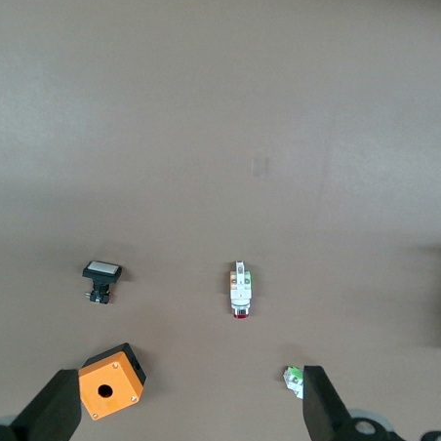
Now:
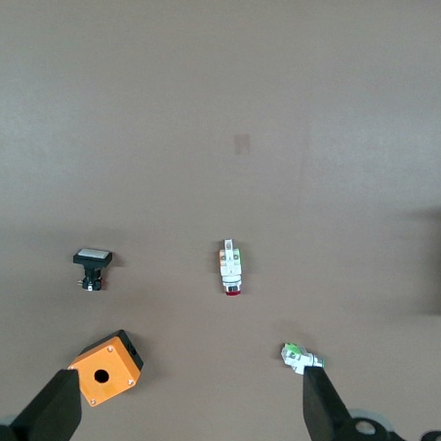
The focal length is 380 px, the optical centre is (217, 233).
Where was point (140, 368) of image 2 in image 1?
[143, 382]
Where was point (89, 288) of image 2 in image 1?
[96, 301]
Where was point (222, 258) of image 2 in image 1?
[233, 281]
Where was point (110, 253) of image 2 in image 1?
[120, 267]
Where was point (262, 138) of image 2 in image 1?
[282, 162]
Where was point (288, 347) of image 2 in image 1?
[291, 371]
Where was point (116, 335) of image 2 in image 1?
[121, 349]
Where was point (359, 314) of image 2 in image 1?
[363, 342]
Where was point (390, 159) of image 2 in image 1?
[408, 192]
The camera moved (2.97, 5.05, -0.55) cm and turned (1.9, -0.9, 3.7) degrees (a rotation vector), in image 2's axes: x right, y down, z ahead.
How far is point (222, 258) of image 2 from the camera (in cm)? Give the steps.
In image 1: (233, 281)
Lens distortion: small
With the camera's turn undone = (233, 281) rotated by (-1.9, 0.9, -3.7) degrees = (243, 293)
Parallax in y = 293 - 258 = 35 px
Pixels from centre = 293 - 233 = 60 px
Depth = (focal length · move down - pixels from centre · move ahead) / parallax = (380 · 5.05 - 60 · (-0.55)) / 35 = (1919 - (-33)) / 35 = 1952 / 35 = 55.8 cm
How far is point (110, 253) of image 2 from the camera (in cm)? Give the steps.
In image 1: (120, 267)
Lens distortion: small
With the camera's turn undone = (120, 267) rotated by (-1.9, 0.9, -3.7) degrees = (129, 286)
Parallax in y = 286 - 253 = 33 px
Pixels from centre = 286 - 233 = 53 px
Depth = (focal length · move down - pixels from centre · move ahead) / parallax = (380 · 5.05 - 53 · (-0.55)) / 33 = (1919 - (-29.15)) / 33 = 1948.15 / 33 = 59.0 cm
